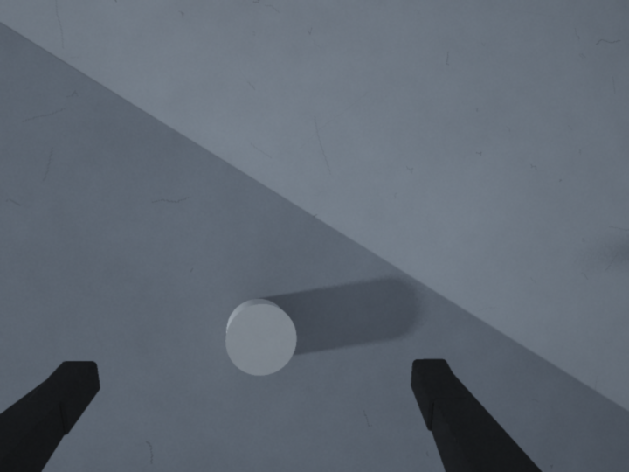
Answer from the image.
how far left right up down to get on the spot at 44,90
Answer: 8.9 centimetres to the left; 6.4 centimetres up.
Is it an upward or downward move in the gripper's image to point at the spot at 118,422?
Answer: Down.
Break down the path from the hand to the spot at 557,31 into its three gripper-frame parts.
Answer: 13.5 centimetres to the right; 9.2 centimetres up; 14.5 centimetres forward.
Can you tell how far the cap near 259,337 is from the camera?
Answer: ~16.0 centimetres.
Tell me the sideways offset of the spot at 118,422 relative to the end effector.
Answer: 6.1 centimetres to the left.
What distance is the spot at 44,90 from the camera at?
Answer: ~17.6 centimetres.
